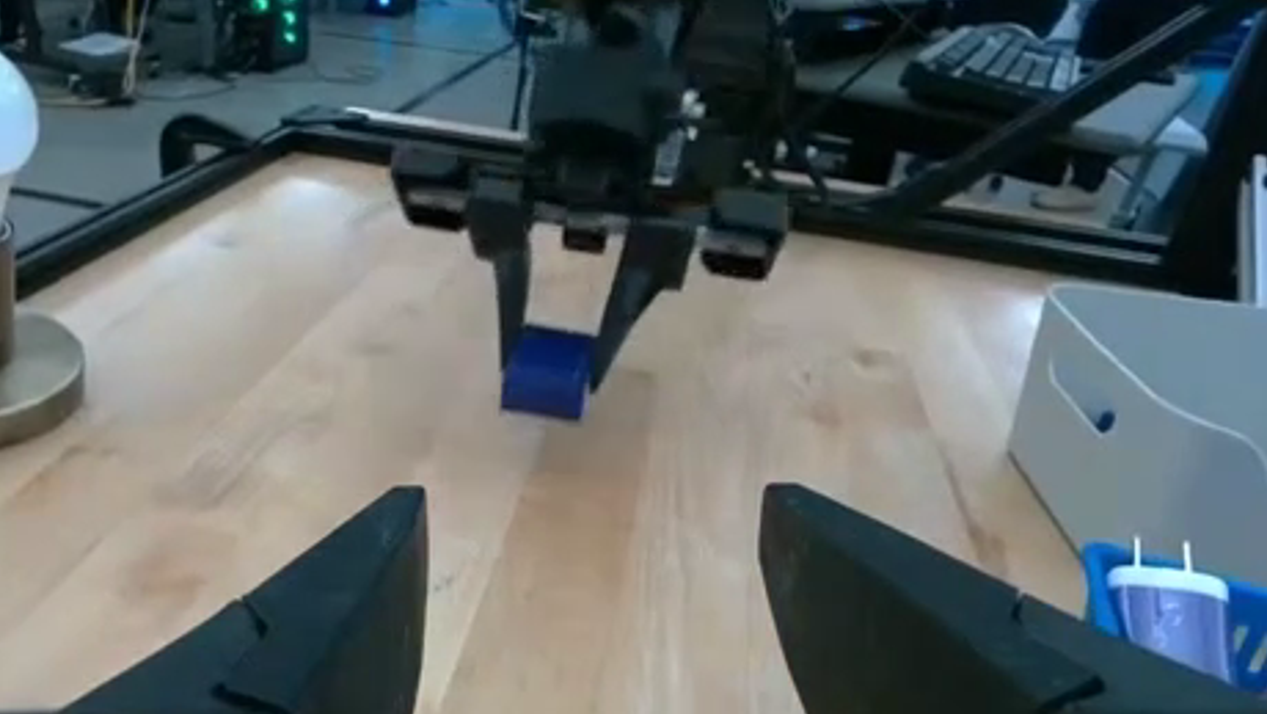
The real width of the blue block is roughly 0.033m.
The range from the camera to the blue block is 0.373m.
